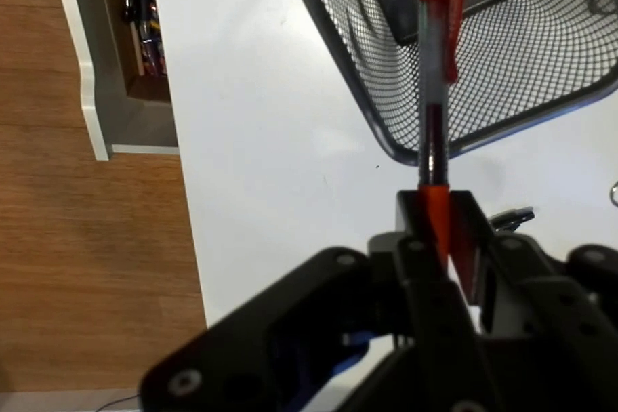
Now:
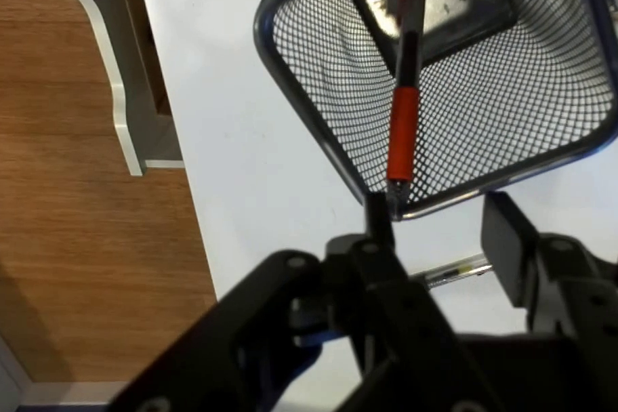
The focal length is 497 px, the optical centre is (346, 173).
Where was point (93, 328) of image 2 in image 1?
[37, 333]
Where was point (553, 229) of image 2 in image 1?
[535, 201]
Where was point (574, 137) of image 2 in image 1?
[586, 83]
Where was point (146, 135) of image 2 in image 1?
[114, 119]
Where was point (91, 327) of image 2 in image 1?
[34, 332]
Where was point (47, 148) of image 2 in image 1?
out of view
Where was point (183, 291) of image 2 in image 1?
[137, 292]
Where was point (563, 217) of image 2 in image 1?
[545, 189]
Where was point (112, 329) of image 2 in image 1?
[58, 334]
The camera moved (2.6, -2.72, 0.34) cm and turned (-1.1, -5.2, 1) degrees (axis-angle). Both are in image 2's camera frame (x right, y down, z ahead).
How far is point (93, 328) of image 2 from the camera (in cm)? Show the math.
Same point in image 1: (37, 333)
Lens distortion: small
Corrected for the turn = (37, 333) rotated by (1.1, 5.2, -1) degrees = (100, 320)
Parallax in y = 320 - 328 = -8 px, too small to triangulate
Estimated depth ~ 170.1 cm
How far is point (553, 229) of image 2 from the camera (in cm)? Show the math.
Same point in image 1: (535, 201)
Lens distortion: small
Corrected for the turn = (535, 201) rotated by (1.1, 5.2, -1) degrees = (589, 189)
Parallax in y = 189 - 229 = -40 px
Pixels from centre = 189 - 173 = 16 px
Depth = (focal length * move down - pixels from centre * move ahead) / parallax = (497 * (-2.72) - 16 * 0.34) / (-40) = (-1351.84 - 5.44) / (-40) = -1357.28 / (-40) = 33.9 cm
